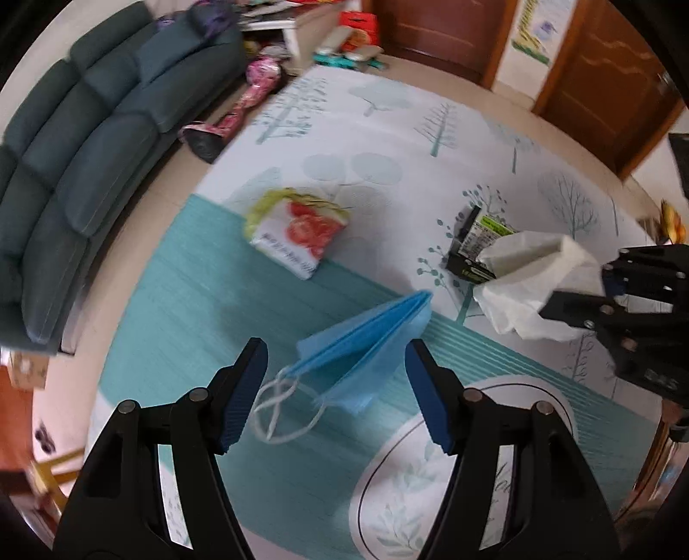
### Pick the nearer of the spot at 322,284 and the spot at 509,96.
The spot at 322,284

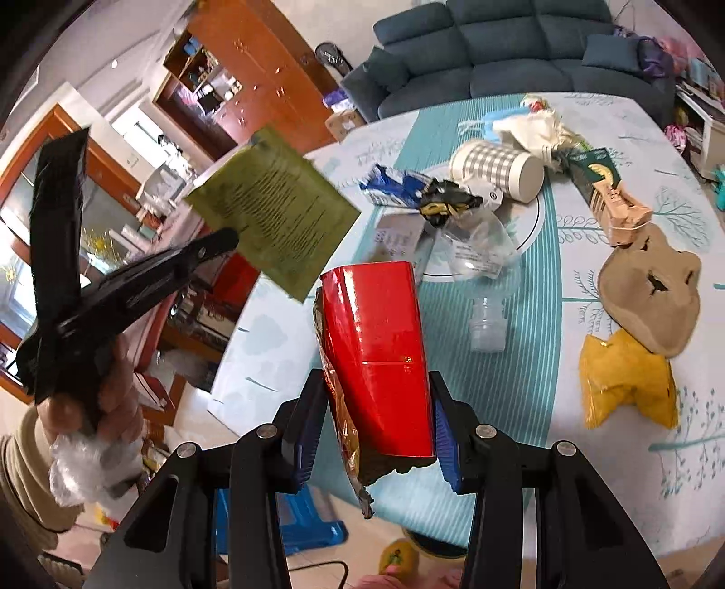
### Pick the nearer of the spot at 294,107 and the spot at 360,253.
The spot at 360,253

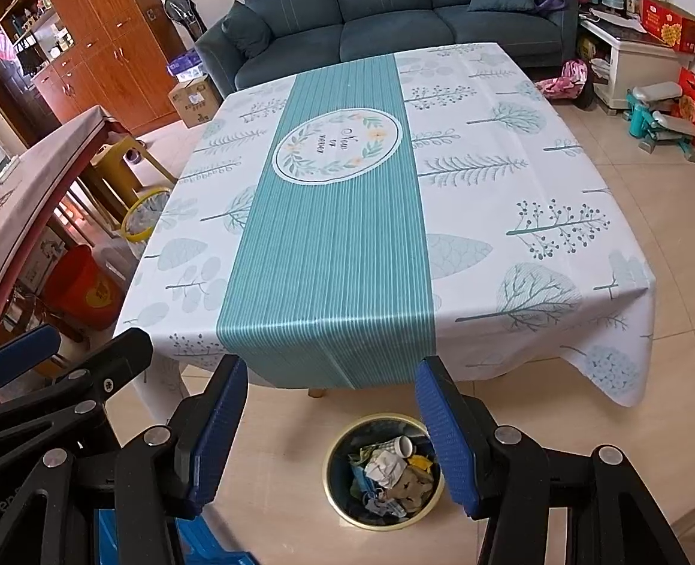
### Pick the nearer of the spot at 318,301 and the spot at 365,17.
The spot at 318,301

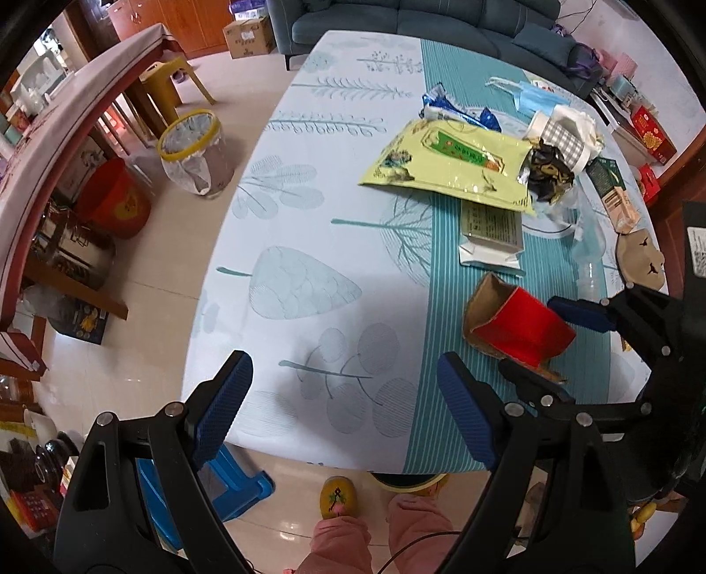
### Pick the nearer of the spot at 244,323 and the spot at 382,69.
The spot at 244,323

